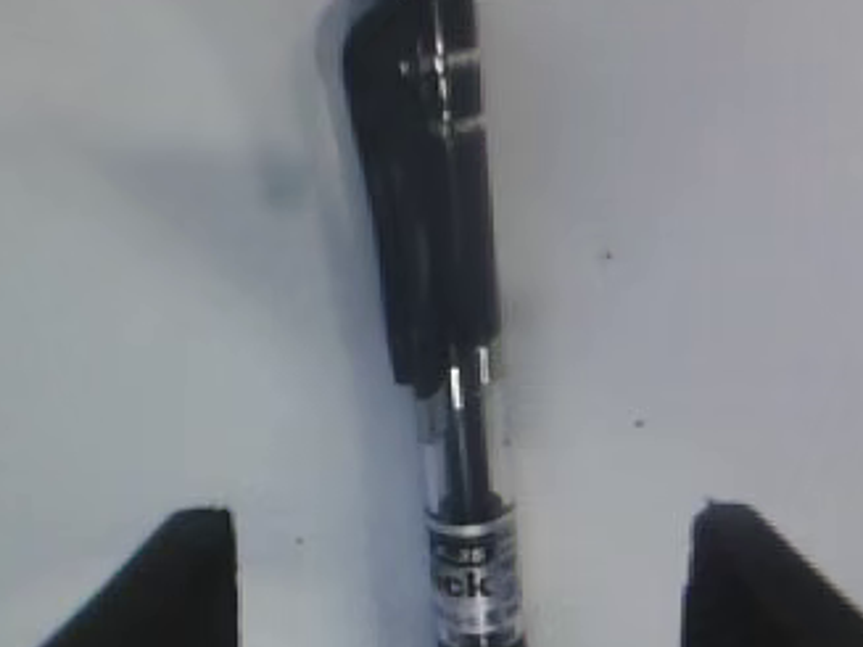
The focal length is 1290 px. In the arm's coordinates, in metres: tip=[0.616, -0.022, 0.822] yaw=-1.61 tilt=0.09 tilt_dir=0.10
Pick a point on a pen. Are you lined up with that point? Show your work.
Pen: at (413, 51)
Where the gripper would land: (464, 424)
Error right in the picture ≈ -0.007 m
Error up in the picture ≈ 0.046 m
Picture right, in the arm's axes = (cos(yaw), sin(yaw)) = (cos(-1.61), sin(-1.61)) = (-0.039, -0.999)
Picture up, in the arm's axes = (-sin(yaw), cos(yaw)) = (0.999, -0.039)
Move = error right × picture right + error up × picture up = -0.007 × (-0.039, -0.999) + 0.046 × (0.999, -0.039) = (0.046, 0.005) m
New position = tip + move = (0.616, -0.022) + (0.046, 0.005) = (0.662, -0.017) m
Distance to move = √(0.046² + 0.005²) = 0.046 m
Lined up (within 0.02 m)? 0.046 ≥ 0.02, so no
